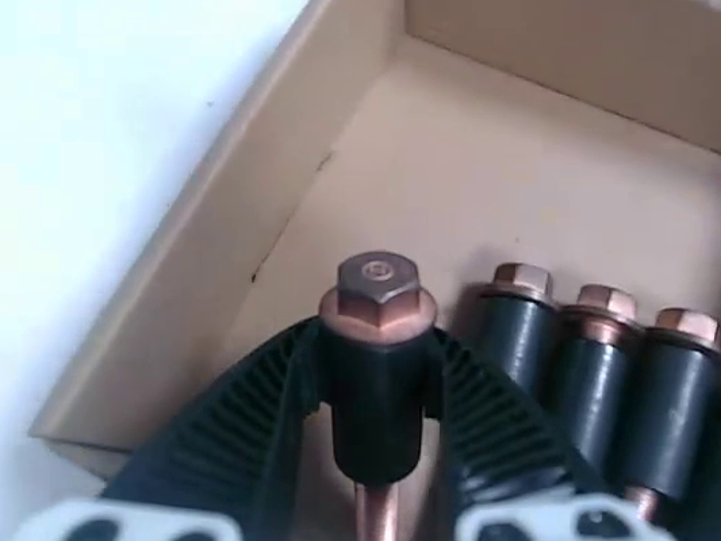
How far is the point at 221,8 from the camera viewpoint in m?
0.21

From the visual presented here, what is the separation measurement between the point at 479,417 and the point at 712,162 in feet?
0.45

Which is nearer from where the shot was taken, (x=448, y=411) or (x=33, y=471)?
(x=448, y=411)

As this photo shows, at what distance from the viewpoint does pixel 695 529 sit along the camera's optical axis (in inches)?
5.39

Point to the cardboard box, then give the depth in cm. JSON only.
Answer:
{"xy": [548, 19], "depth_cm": 17.5}

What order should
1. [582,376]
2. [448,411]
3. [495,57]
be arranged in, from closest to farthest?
[448,411] → [582,376] → [495,57]

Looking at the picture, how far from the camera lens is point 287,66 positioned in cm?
15.2

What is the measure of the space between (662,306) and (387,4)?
123 mm

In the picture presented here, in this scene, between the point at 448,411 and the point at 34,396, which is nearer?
the point at 448,411

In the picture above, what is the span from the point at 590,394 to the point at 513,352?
2.0cm

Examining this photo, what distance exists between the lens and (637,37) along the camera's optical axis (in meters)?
0.17

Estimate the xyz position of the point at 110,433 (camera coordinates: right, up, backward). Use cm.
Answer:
(-5.5, -3.6, -14.0)

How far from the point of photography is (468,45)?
198mm

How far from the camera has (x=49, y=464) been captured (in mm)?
161

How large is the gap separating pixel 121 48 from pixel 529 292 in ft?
0.52

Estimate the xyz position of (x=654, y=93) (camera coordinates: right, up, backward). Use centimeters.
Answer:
(9.0, 5.4, -18.0)

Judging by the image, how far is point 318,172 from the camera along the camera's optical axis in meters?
0.19

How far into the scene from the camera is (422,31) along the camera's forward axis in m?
0.20
